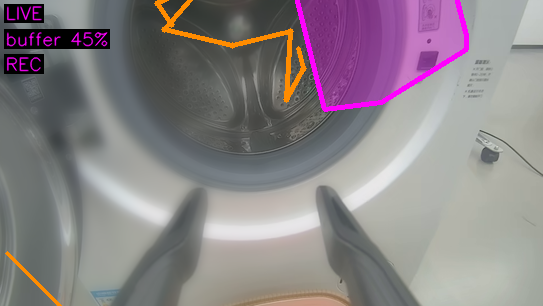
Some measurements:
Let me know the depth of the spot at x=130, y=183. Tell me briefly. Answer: It's 33.6 centimeters away.
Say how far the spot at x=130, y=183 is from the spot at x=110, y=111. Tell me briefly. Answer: approx 9.4 centimeters
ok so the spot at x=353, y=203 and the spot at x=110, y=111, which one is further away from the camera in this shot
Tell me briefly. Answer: The farther one is the spot at x=353, y=203.
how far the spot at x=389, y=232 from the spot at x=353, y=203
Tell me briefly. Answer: Estimated: 9.0 centimeters.
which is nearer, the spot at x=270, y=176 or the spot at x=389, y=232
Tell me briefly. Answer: That would be the spot at x=270, y=176.
